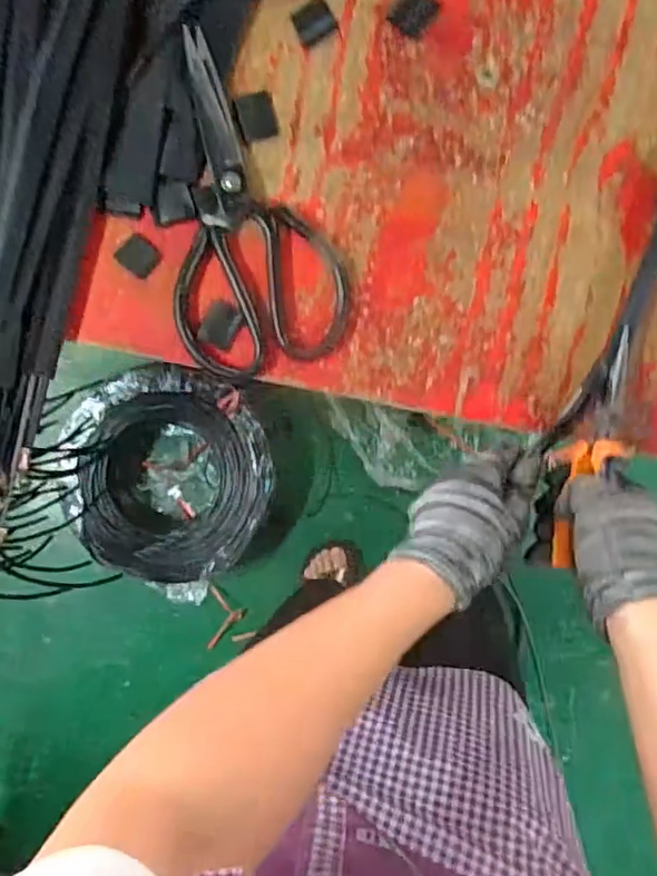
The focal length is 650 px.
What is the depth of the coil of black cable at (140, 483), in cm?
117.9
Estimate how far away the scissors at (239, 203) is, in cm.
44.3
